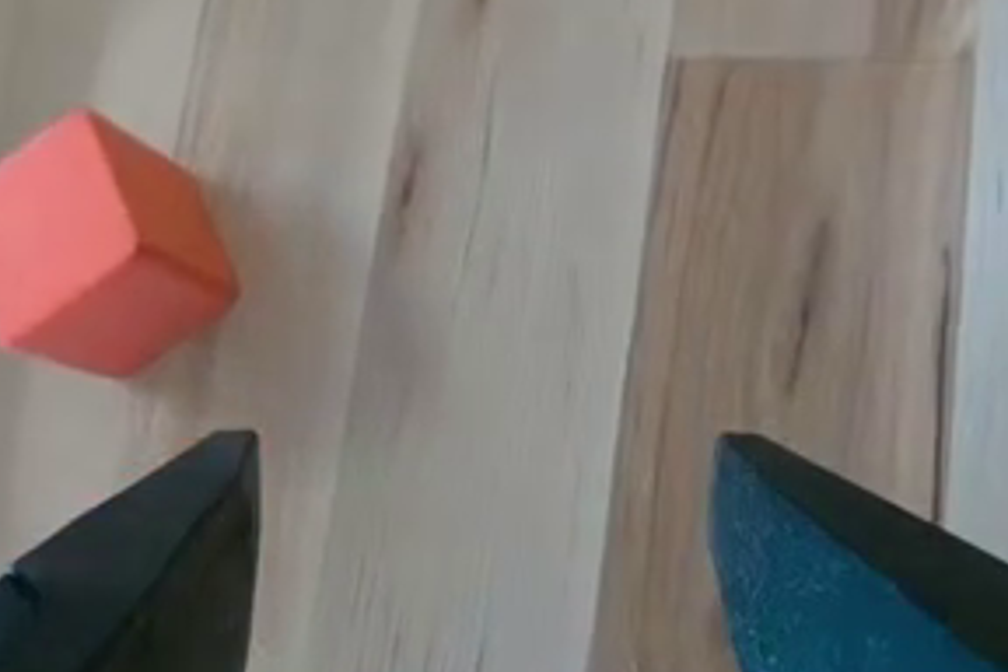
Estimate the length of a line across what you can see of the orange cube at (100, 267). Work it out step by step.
Physical span ≈ 4.2 cm
Edges: (22, 148), (159, 355)
Apparent span = √((159 - 22)² + (355 - 148)²) = 248 px
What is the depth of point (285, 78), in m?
0.207
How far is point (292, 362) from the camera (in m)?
0.192
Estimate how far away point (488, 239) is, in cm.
18.4
